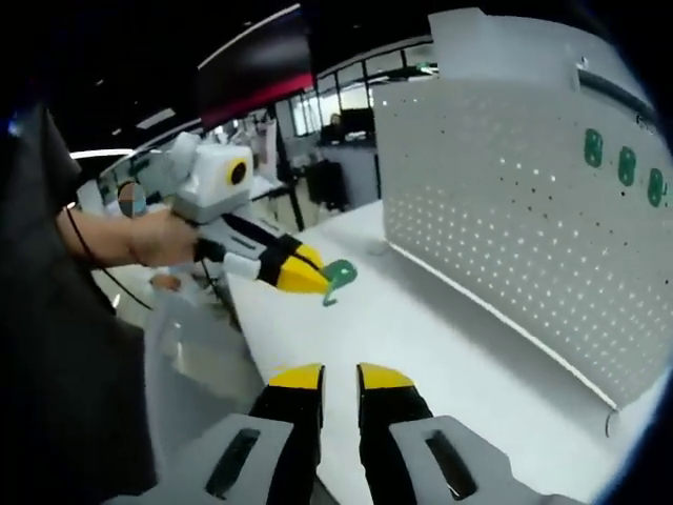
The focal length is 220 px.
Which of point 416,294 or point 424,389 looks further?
point 416,294

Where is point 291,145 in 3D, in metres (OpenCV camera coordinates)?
(-1.151, -2.716, 4.702)

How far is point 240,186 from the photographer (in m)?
0.188

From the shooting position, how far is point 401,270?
46.7 cm

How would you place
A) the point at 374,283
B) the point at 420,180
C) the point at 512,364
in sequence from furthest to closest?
1. the point at 374,283
2. the point at 420,180
3. the point at 512,364

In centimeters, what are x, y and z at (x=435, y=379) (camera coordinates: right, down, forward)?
(13.6, 17.0, 26.5)

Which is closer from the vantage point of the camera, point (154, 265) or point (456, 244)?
point (154, 265)

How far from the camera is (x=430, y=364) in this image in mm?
285

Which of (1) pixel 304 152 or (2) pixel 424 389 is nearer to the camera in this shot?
(2) pixel 424 389

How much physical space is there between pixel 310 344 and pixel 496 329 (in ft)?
1.056

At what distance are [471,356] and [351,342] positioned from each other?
0.643 ft

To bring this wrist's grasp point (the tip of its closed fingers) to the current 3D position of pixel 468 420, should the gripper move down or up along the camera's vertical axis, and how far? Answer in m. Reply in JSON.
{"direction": "down", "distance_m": 0.155}

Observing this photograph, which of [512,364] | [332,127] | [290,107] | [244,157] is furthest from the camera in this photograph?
[290,107]

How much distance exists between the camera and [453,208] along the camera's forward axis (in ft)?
1.090

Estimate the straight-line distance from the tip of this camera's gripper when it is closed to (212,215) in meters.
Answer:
0.164

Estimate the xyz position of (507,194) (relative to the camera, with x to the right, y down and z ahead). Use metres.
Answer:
(0.229, -0.091, 0.233)

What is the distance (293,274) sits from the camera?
7.25 inches

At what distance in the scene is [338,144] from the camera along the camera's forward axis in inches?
99.31

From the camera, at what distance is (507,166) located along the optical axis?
0.214m

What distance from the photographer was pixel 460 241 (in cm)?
34.9

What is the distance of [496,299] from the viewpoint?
0.314m

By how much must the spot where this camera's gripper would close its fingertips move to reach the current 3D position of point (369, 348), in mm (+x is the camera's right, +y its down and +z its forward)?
(35, 84, 201)

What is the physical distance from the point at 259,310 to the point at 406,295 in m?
0.296

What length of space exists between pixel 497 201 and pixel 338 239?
42.9cm

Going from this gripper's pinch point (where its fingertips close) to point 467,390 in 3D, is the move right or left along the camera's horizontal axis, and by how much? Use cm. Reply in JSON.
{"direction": "right", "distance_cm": 16.7}

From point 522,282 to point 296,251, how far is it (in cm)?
32.8

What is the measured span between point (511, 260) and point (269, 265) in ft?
1.083
